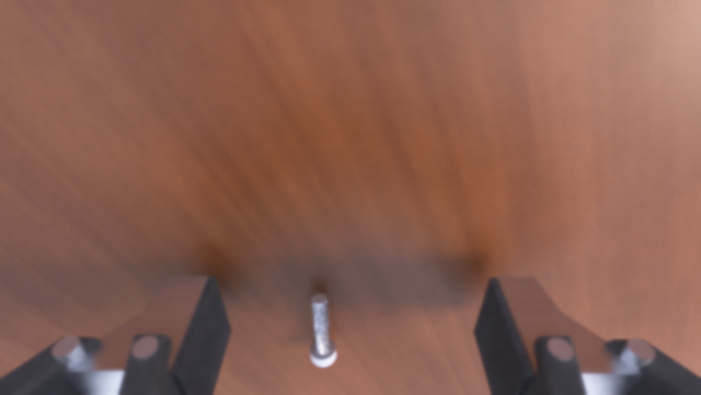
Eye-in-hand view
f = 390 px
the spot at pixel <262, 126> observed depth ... 0.08 metres
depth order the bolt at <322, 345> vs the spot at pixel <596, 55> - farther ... The bolt at <322, 345>
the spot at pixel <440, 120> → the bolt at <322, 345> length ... 0.07 metres
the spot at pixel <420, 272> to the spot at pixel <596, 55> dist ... 0.06 metres
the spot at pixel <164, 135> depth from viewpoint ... 0.08 metres
